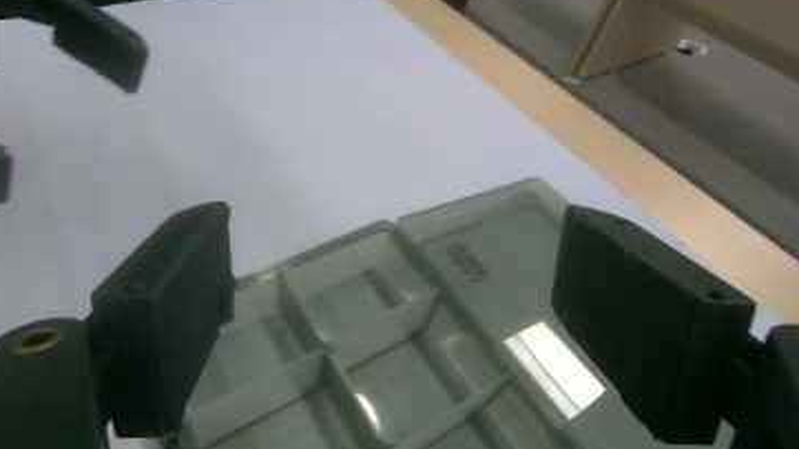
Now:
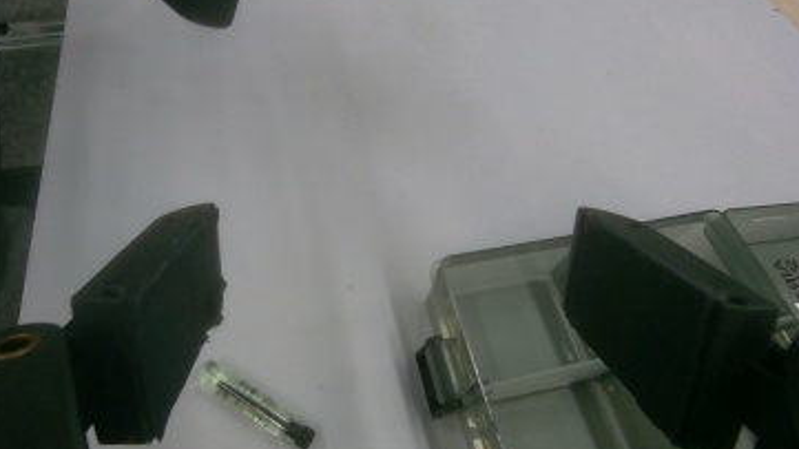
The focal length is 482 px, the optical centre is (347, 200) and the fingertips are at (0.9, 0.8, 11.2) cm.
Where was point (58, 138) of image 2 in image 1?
out of view
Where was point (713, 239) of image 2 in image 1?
[398, 244]
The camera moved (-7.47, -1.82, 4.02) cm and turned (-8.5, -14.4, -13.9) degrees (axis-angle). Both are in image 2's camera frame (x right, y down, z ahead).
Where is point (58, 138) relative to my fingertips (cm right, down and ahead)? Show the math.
Match in image 1: out of view, so can't triangulate
Depth ≈ 25.5 cm
Right of the camera = (x − centre x) × depth ÷ focal length = (58 − 347) × 25.5 ÷ 482 = -15.3 cm
Down from the camera = (y − centre y) × depth ÷ focal length = (138 − 200) × 25.5 ÷ 482 = -3.3 cm
Offset = (right, down, depth) − fingertips = (-15.3, -3.3, 25.5) − (0.9, 0.8, 11.2) = (-16.2, -4.1, 14.3) cm
Between the fingers? no
